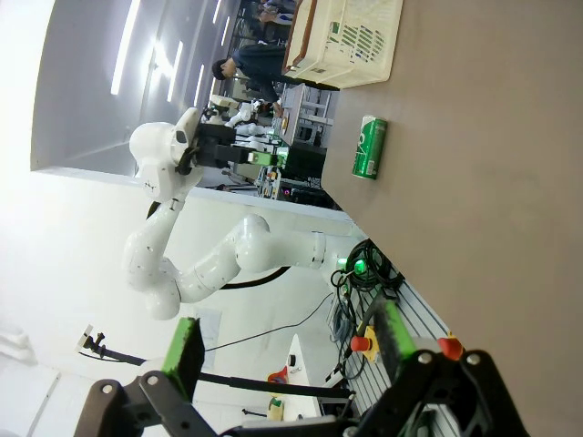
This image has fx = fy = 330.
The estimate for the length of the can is 132 millimetres.
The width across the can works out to 57 millimetres.
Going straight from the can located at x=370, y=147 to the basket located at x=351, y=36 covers 249 millimetres.
